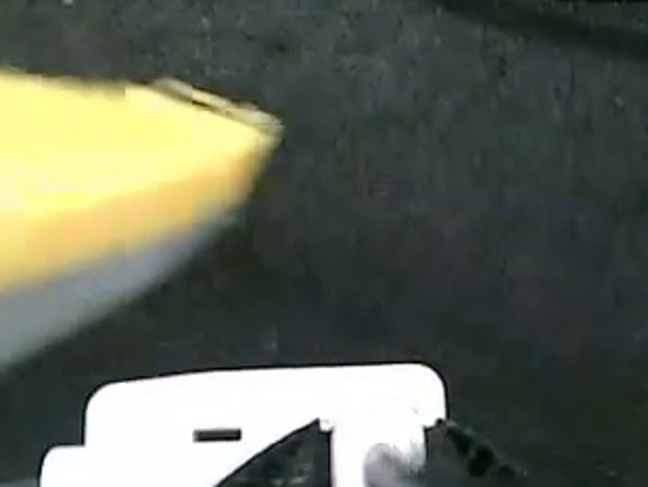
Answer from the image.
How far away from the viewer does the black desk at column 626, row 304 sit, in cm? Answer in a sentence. Looking through the camera, the black desk at column 626, row 304 is about 14.3 centimetres away.
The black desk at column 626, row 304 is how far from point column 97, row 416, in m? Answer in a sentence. From point column 97, row 416 to the black desk at column 626, row 304 it is 0.079 metres.
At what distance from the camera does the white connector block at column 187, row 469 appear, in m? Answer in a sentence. The depth of the white connector block at column 187, row 469 is 0.129 metres.
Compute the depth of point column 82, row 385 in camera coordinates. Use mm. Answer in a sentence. Seen from the camera, point column 82, row 385 lies at a depth of 148 millimetres.
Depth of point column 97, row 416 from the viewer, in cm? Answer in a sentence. The distance between the lens and point column 97, row 416 is 13.3 centimetres.
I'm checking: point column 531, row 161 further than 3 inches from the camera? Yes
